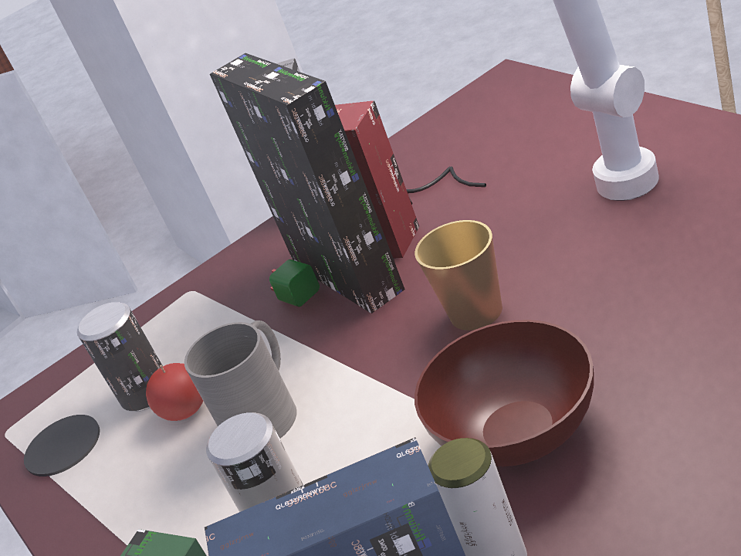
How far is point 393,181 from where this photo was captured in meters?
1.343

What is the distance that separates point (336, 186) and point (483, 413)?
0.305 m

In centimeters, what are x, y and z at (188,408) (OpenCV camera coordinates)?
(-20.5, 14.8, 121.4)

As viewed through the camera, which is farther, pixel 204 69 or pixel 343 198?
pixel 204 69

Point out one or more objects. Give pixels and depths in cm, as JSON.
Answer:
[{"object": "mug", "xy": [244, 380], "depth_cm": 110.9}, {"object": "charger", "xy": [294, 283], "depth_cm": 133.2}]

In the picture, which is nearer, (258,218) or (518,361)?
(518,361)

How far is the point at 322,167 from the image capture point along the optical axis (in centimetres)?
118.0

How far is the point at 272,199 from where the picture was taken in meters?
1.345

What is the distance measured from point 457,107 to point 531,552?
0.861 meters

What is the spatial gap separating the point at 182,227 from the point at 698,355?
1873mm

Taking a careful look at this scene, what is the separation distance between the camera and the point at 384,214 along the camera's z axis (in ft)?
4.350

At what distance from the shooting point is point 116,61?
236.4 cm

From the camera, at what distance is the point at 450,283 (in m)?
1.156

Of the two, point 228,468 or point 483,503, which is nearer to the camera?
point 483,503

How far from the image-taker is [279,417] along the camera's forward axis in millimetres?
1153

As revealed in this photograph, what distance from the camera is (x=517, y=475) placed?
1014 mm

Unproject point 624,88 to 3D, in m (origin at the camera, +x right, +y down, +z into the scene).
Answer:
(0.289, -0.216, 1.228)

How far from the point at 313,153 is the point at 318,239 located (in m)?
0.151
